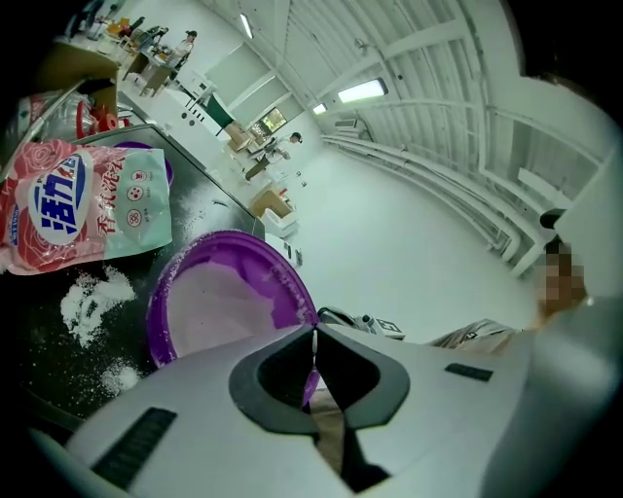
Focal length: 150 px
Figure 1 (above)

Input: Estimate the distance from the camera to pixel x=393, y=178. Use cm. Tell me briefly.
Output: Looks like 205 centimeters.
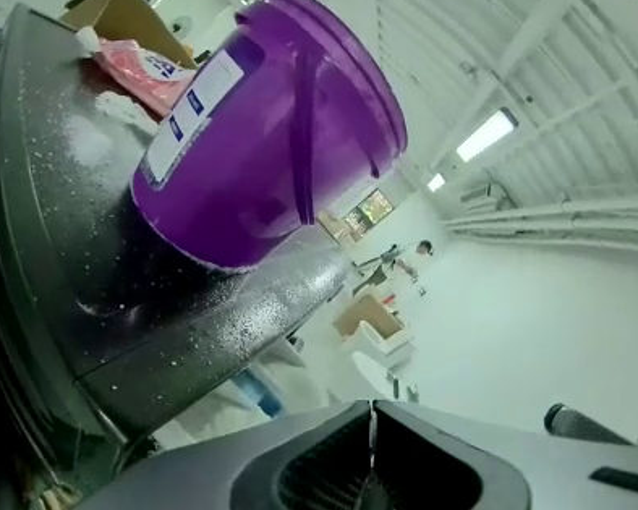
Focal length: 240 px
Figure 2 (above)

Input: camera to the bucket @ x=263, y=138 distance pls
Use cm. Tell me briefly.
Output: 13 centimeters or so.
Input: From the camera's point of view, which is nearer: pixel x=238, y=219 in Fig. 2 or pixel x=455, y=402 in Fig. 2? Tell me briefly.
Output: Closer: pixel x=238, y=219 in Fig. 2
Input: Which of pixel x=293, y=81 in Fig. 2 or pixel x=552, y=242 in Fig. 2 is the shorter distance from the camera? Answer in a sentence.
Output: I'd say pixel x=293, y=81 in Fig. 2.
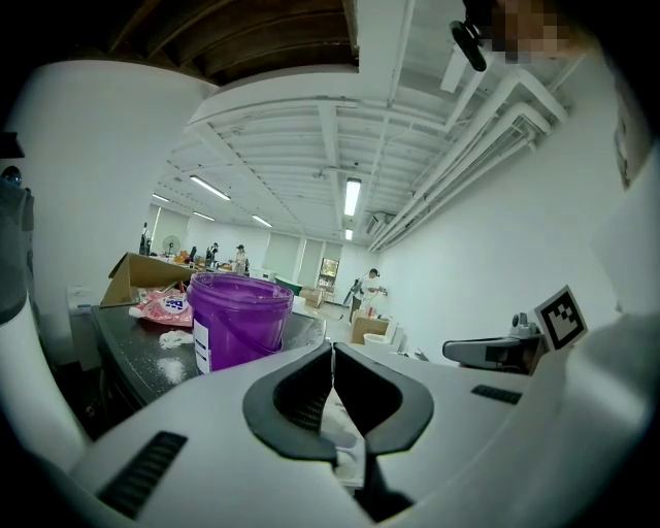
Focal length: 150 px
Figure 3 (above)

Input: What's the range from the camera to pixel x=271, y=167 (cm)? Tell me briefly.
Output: Close to 236 centimeters.
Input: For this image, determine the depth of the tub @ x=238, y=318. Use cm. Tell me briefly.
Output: 16 centimeters.
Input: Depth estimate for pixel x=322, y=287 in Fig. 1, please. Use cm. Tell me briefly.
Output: Roughly 169 centimeters.
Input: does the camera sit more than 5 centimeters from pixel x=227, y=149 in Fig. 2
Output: yes
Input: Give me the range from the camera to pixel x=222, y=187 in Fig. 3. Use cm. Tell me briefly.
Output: 310 centimeters or so.
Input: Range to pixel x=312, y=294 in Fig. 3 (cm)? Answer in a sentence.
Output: I'd estimate 451 centimeters.
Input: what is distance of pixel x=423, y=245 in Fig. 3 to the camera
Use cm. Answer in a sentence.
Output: The depth is 239 centimeters.
